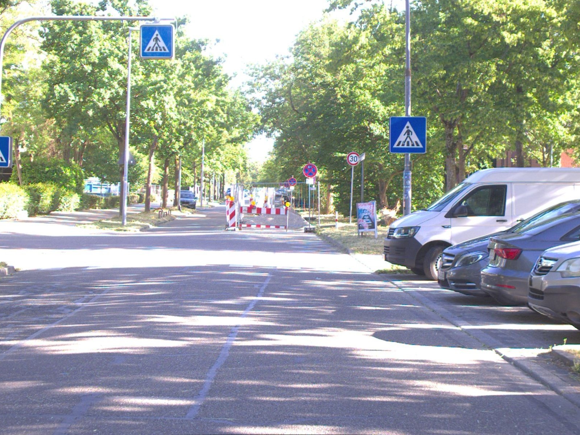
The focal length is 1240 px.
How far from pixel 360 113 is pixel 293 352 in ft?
156

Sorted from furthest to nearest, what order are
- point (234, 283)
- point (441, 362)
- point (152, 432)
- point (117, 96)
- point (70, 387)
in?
point (117, 96) > point (234, 283) > point (441, 362) > point (70, 387) > point (152, 432)

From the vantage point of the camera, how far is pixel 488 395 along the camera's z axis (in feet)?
31.6

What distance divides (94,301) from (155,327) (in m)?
4.33

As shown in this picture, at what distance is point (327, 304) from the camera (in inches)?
678

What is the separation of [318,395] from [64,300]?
358 inches

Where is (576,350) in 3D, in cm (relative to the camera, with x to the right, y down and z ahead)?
(278, 128, 1208)

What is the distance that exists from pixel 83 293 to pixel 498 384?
33.5 ft

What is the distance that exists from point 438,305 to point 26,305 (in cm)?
577

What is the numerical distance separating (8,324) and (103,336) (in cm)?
215

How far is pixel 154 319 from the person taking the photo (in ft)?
47.2

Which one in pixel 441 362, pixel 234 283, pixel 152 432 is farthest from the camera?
pixel 234 283

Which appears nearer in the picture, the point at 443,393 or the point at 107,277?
the point at 443,393

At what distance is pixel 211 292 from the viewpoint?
1858 centimetres

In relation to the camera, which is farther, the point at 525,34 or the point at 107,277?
the point at 525,34

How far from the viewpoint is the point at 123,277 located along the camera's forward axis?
22142mm

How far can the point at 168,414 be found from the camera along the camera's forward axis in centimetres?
845

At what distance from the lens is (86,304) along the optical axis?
55.7 feet

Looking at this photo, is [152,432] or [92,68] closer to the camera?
[152,432]

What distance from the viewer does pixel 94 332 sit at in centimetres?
1323

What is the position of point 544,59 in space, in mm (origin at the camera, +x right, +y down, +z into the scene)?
(7135, -4404, 34880)

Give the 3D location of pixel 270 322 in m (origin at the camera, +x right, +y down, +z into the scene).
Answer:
(-0.23, 1.22, 14.60)

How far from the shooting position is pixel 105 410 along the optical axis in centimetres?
853
